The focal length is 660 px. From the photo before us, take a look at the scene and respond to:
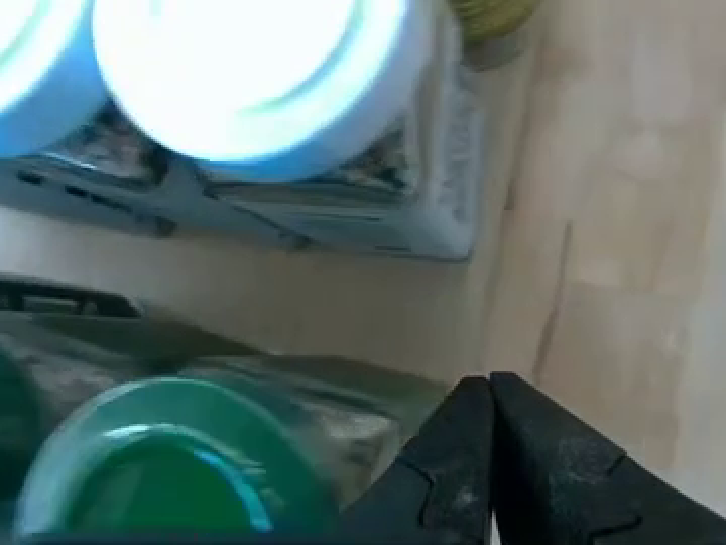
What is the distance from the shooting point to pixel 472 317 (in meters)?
0.22

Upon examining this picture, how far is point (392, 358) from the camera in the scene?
23.1 centimetres

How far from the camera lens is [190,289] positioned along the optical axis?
255mm

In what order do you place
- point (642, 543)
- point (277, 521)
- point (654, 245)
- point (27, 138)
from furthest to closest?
point (654, 245) > point (27, 138) > point (277, 521) > point (642, 543)

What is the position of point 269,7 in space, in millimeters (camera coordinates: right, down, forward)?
(-12, -34, 85)

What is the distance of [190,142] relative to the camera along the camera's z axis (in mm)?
85

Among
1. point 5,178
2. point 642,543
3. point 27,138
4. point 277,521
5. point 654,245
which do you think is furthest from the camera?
point 654,245

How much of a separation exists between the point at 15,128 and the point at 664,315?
7.36 inches

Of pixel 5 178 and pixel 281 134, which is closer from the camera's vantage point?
pixel 281 134

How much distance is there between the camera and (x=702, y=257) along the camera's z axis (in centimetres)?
20.5

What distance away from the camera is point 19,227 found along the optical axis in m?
0.28

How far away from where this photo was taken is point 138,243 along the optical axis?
0.26m

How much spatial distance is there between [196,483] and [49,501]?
0.02 m

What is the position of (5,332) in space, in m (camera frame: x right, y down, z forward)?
(-0.058, 0.010, 0.112)

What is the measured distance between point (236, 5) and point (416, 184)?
40 mm

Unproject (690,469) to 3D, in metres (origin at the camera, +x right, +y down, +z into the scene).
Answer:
(0.105, 0.063, 0.199)

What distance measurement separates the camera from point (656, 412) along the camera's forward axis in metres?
0.20

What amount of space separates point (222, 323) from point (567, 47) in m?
0.16

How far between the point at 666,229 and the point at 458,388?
0.15 m

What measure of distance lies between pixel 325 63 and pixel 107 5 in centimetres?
3.2

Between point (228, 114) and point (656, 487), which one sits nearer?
point (656, 487)

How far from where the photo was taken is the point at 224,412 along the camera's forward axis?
86mm
